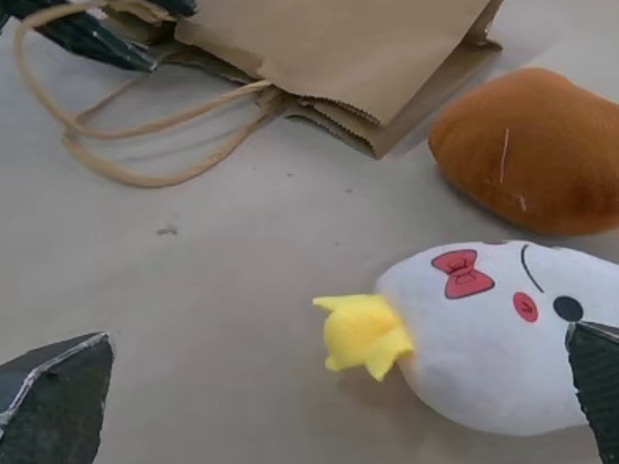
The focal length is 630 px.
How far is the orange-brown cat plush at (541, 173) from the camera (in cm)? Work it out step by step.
True span ≈ 5.9 cm
Edge pixels: (519, 225), (579, 87)
Apparent span = sqrt((579 - 519)^2 + (225 - 87)^2) = 150 px
Distance from the camera = focal length * true span / apparent span = 630 * 5.9 / 150 = 24.8 cm
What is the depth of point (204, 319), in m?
0.233
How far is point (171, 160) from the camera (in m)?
0.295
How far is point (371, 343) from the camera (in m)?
0.188
